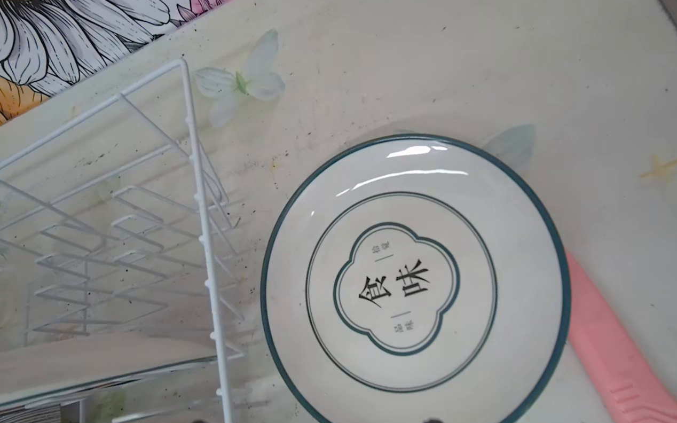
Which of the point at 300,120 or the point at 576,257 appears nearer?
the point at 576,257

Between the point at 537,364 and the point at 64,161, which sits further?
the point at 64,161

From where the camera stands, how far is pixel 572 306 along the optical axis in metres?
0.224

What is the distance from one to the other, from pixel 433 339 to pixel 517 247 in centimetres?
7.6

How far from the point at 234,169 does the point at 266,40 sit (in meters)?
0.139

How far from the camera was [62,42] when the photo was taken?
1.470ft

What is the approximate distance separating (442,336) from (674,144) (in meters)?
0.186

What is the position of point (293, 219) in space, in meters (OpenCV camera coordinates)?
(-0.035, 0.008, 0.277)

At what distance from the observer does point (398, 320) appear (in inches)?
9.76

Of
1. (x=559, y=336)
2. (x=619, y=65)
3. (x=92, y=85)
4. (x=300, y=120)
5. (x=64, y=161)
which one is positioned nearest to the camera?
(x=559, y=336)

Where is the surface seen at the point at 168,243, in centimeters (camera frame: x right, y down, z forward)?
(-16.8, 3.1, 34.3)

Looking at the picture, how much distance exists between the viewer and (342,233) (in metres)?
0.280

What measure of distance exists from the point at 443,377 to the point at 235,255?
0.626ft

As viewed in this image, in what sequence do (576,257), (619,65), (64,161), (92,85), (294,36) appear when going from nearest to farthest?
(576,257) → (619,65) → (294,36) → (64,161) → (92,85)

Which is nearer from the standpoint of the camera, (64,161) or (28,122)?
(64,161)

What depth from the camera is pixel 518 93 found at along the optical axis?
288 mm

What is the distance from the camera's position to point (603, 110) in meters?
0.266

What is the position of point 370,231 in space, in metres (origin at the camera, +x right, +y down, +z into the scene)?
(0.023, 0.016, 0.275)

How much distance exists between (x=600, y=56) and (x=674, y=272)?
14.9 centimetres

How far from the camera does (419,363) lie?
23.4 centimetres

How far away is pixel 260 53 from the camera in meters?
0.383

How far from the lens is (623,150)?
0.834ft

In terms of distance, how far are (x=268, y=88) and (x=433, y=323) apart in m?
0.260
